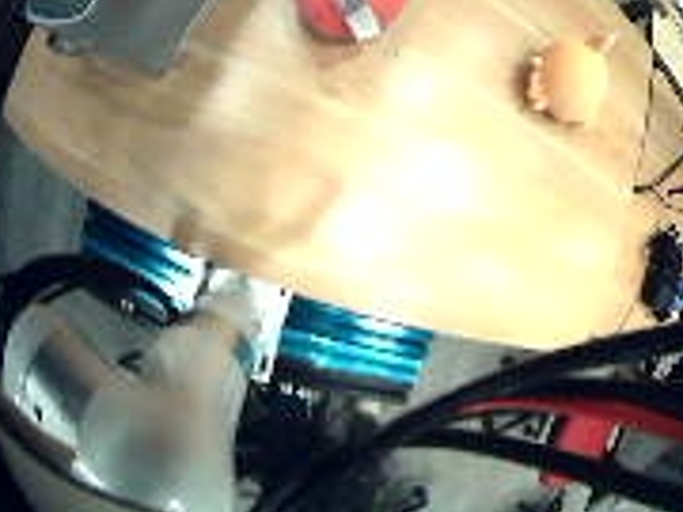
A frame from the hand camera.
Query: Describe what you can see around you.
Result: A light wooden tabletop with a bright glare on it holds a small orange object, a red item with a pale patch at the top edge, and a grey object at the upper left. Along the near side of the table are shiny blue metal rails and a white and silver robot arm part. Black cables and some red parts are visible at the lower right.
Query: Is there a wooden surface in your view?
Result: Yes, a light wooden tabletop is in view.
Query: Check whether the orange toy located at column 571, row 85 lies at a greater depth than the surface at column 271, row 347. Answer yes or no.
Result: no
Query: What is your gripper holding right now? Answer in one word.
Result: Nothing
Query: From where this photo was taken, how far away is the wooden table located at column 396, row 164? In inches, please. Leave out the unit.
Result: 12.6
